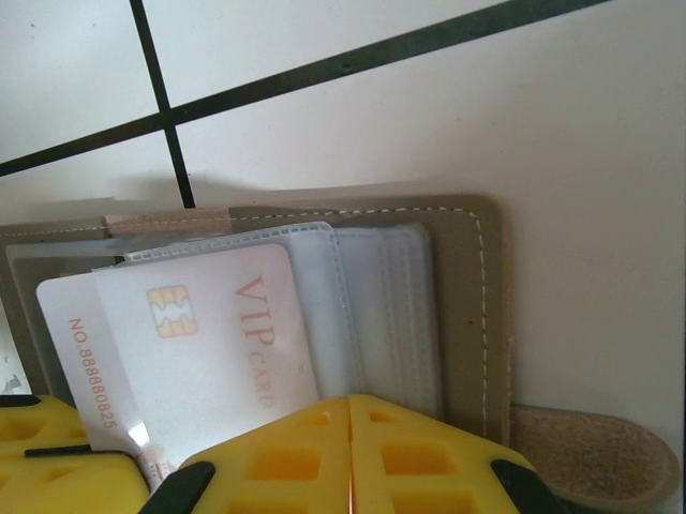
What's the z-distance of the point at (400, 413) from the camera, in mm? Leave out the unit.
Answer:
79
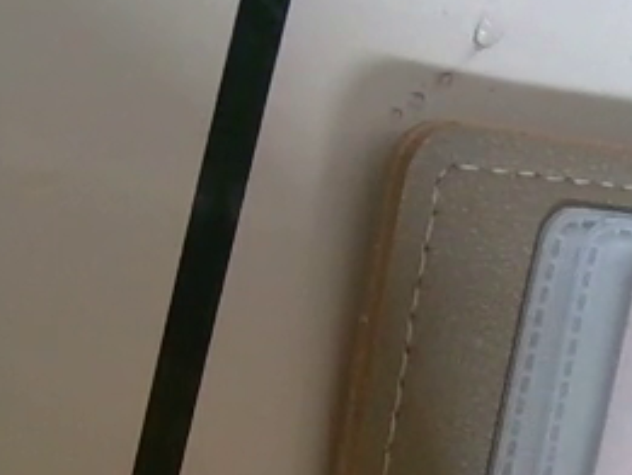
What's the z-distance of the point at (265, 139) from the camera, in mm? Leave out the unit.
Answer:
76
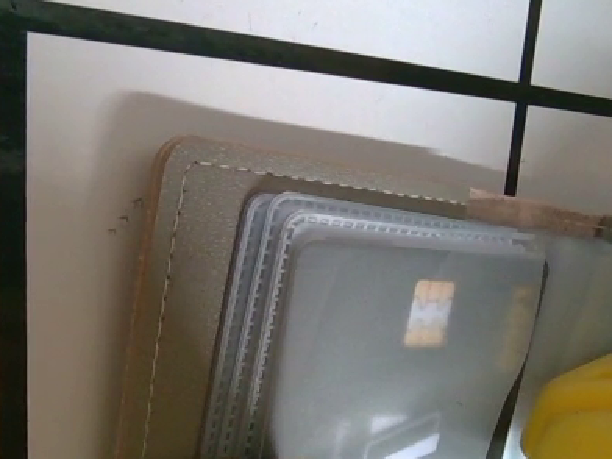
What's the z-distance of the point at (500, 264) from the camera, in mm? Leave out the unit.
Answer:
115
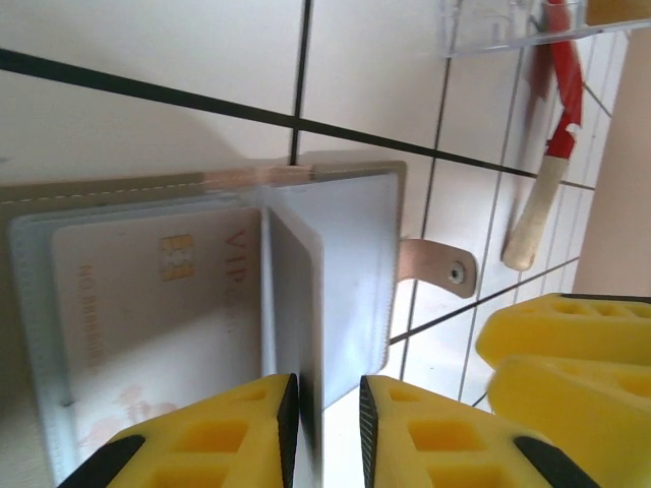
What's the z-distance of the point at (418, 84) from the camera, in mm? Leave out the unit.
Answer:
184
